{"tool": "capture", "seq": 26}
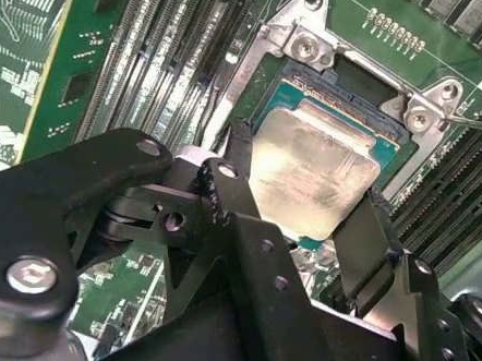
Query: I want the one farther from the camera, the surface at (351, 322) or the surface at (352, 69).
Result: The surface at (352, 69).
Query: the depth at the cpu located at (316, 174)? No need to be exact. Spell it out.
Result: Fourteen centimetres.
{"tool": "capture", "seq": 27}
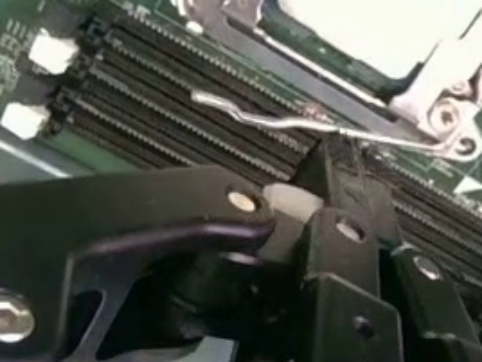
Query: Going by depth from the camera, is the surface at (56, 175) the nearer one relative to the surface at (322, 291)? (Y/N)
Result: N.
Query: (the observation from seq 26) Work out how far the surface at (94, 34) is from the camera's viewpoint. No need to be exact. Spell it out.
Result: Thirteen centimetres.
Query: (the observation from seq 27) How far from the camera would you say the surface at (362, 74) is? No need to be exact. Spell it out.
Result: Nineteen centimetres.
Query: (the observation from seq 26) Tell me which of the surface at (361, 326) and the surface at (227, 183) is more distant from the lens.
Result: The surface at (227, 183).
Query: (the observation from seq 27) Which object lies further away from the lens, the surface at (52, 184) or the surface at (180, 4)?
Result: The surface at (180, 4).
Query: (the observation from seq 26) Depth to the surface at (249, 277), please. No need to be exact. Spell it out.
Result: Eight centimetres.
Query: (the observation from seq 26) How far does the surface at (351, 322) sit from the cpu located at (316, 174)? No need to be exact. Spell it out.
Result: Six centimetres.
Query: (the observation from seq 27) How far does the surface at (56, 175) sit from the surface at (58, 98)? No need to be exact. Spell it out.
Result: Three centimetres.
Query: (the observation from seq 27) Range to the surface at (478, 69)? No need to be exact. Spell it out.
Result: Eighteen centimetres.
